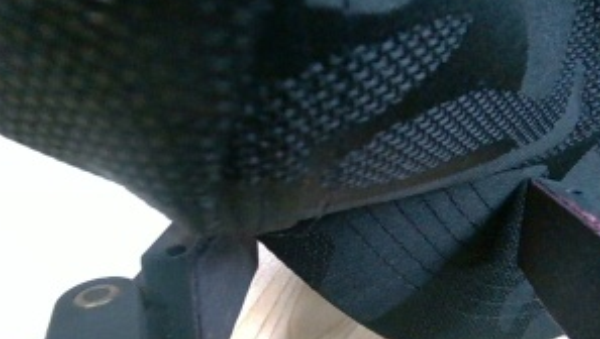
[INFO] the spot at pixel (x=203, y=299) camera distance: 7.6 centimetres
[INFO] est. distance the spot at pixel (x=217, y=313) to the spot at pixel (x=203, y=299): 0.9 centimetres
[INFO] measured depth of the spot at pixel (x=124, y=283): 7.2 centimetres
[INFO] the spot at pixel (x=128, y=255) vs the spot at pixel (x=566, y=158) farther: the spot at pixel (x=128, y=255)
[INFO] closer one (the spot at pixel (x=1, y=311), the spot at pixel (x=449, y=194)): the spot at pixel (x=449, y=194)
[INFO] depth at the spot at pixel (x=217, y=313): 8.3 centimetres
